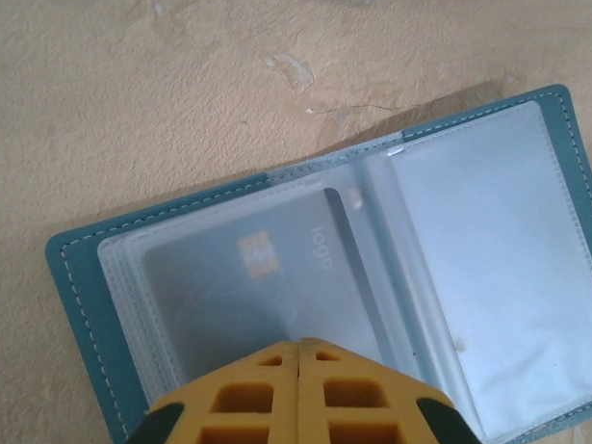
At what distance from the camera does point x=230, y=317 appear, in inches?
About 3.7 in.
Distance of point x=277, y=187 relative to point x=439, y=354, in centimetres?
About 6.7 cm.
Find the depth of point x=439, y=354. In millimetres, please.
About 108 mm.
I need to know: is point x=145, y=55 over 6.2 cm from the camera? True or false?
True.
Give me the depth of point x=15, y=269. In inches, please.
About 3.6 in.
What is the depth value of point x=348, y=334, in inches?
About 4.0 in.
